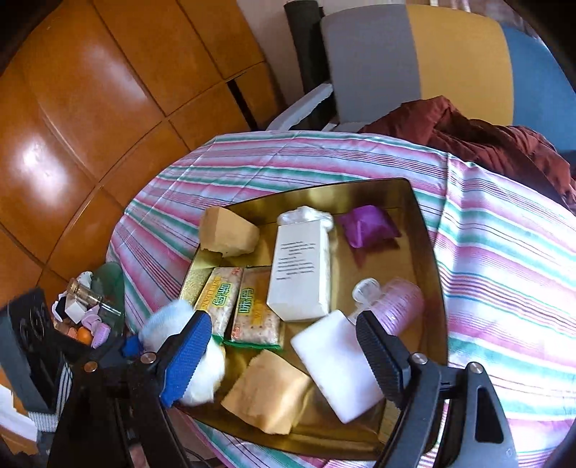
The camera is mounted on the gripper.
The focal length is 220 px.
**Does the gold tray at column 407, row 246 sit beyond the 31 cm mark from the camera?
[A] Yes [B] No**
[B]

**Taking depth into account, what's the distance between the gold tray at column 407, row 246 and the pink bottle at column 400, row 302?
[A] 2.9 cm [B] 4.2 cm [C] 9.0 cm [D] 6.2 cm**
[C]

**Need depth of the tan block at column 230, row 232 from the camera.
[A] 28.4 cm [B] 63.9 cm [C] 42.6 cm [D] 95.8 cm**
[A]

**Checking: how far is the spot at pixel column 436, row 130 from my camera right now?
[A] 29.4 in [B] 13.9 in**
[B]

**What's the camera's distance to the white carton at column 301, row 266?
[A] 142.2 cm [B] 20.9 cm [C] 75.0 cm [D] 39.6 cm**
[B]

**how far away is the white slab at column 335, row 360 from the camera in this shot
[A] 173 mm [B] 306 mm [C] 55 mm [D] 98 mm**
[A]

